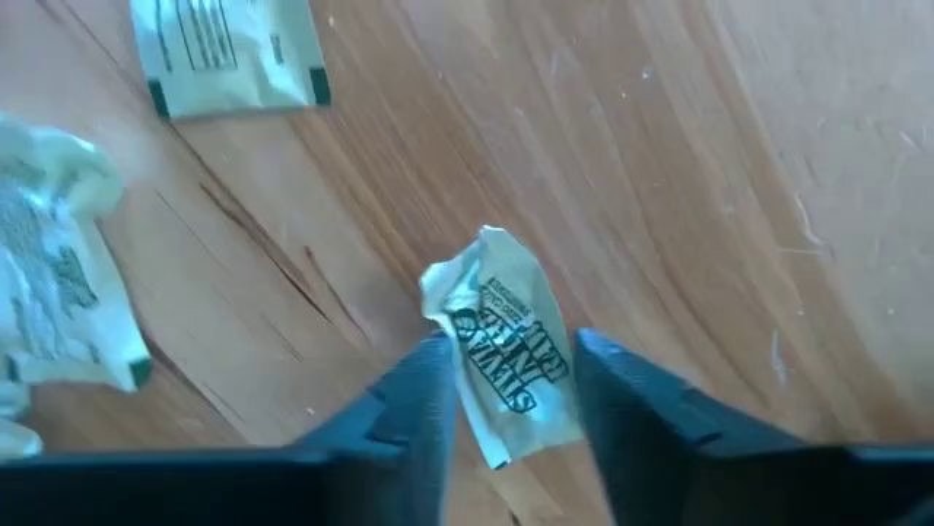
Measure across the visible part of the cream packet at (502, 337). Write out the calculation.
Physical size: about 4.6 cm
Opposite edges: (465, 249), (549, 446)
Size in pixels = sqrt((549 - 465)^2 + (446 - 249)^2) = 214 px
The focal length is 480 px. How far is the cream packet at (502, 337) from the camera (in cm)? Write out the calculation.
Depth = focal length * physical size / size in pixels = 480 * 4.6 / 214 = 10.3 cm
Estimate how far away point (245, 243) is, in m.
0.103
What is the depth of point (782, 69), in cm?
9.7
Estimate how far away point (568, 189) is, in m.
0.103
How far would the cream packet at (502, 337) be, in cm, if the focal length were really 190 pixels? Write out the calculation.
Depth = focal length * physical size / size in pixels = 190 * 4.6 / 214 = 4.1 cm
